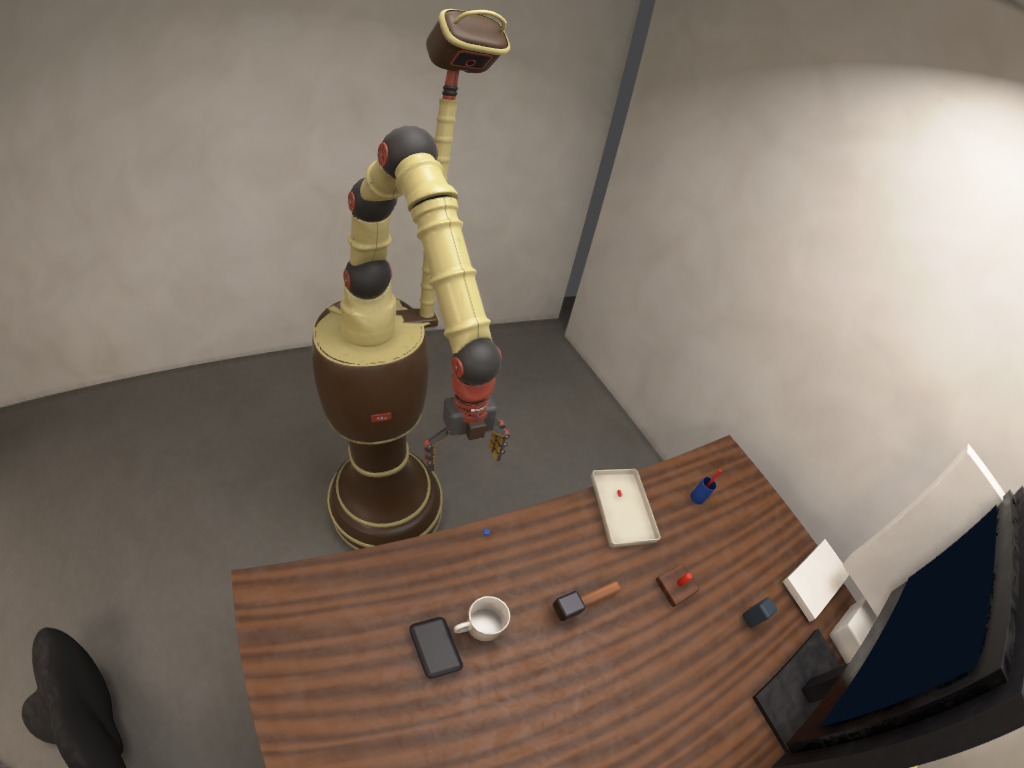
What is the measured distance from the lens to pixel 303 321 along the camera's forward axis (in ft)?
8.023

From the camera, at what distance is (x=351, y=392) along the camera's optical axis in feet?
3.412

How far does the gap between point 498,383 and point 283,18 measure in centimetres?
258.9

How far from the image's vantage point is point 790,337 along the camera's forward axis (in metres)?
1.469

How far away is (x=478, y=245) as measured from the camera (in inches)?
103.71

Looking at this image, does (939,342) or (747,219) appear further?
(747,219)

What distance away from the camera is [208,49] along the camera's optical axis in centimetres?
107.8

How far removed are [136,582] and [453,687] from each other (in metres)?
1.730

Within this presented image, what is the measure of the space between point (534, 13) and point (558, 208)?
1400 millimetres

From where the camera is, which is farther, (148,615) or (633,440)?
(633,440)

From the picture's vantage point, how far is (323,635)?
72.0 cm

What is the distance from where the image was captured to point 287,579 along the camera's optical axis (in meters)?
0.797

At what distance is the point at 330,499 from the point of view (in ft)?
5.326

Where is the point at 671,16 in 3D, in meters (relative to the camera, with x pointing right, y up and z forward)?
(0.923, 2.127, 1.478)

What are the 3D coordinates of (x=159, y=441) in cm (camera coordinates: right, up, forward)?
(-211.1, -34.4, 171.6)

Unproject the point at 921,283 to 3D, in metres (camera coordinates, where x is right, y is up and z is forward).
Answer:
(1.483, 0.364, 0.864)

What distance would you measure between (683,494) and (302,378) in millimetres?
2274

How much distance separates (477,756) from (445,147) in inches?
55.54

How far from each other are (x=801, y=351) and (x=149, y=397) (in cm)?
376.0

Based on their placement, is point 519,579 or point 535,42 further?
point 535,42

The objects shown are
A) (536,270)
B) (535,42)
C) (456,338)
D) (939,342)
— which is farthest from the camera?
(536,270)

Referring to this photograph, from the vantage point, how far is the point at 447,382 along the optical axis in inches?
100.91

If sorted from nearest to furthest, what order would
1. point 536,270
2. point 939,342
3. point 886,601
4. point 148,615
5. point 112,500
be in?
point 886,601 < point 939,342 < point 148,615 < point 112,500 < point 536,270
